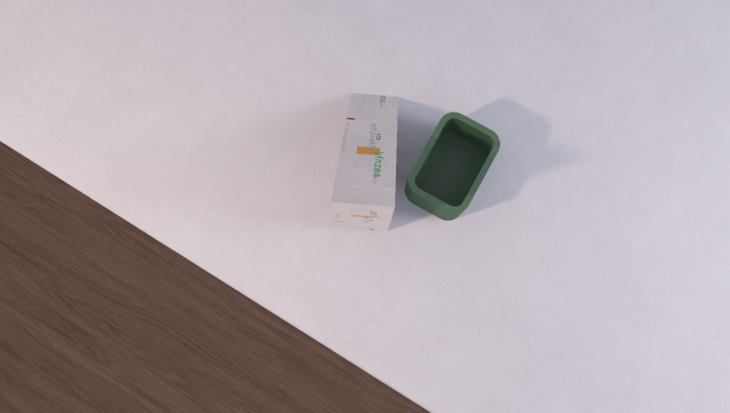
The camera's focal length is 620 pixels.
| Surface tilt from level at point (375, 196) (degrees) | 48 |
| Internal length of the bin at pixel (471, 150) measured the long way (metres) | 0.075 |
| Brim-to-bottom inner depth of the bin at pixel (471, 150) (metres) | 0.043 |
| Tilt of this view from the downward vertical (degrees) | 9 |
